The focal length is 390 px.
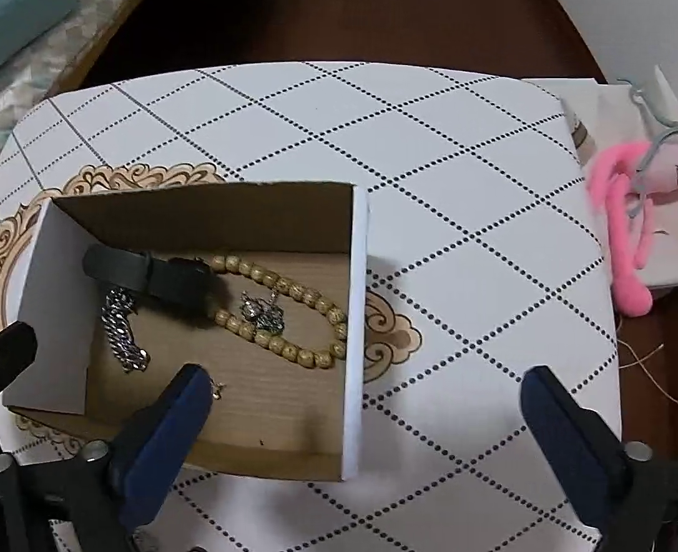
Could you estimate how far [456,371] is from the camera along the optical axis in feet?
0.659

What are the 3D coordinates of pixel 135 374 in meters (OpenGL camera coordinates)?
(-0.124, -0.060, -0.206)

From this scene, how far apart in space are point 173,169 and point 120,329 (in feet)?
0.392

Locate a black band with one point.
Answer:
(150, 273)

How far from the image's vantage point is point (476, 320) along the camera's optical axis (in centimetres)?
21.0

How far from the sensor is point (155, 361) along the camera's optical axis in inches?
8.21

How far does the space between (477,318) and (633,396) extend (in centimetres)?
64.9

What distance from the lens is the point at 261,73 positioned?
0.285 meters

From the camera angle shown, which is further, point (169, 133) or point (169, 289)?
point (169, 133)

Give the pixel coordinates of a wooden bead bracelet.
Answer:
[299, 317]

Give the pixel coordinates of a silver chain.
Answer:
(122,329)

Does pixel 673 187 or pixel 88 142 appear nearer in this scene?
pixel 88 142

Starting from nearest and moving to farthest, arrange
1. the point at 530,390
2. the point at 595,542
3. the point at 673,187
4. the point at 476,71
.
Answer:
the point at 530,390 → the point at 595,542 → the point at 673,187 → the point at 476,71

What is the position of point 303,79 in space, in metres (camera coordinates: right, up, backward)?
(-0.031, 0.156, -0.279)

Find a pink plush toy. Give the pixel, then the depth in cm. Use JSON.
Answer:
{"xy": [674, 185], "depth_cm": 45.2}

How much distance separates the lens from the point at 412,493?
0.591ft

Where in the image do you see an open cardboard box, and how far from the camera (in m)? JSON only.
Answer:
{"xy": [359, 311], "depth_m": 0.142}

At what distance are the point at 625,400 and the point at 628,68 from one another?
77.1 cm

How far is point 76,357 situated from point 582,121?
2.522 ft

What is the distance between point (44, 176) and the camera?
0.267m

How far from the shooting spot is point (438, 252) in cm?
22.5

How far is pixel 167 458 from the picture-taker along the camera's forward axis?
79 mm

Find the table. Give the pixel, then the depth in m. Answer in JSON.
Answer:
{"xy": [462, 148], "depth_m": 0.250}
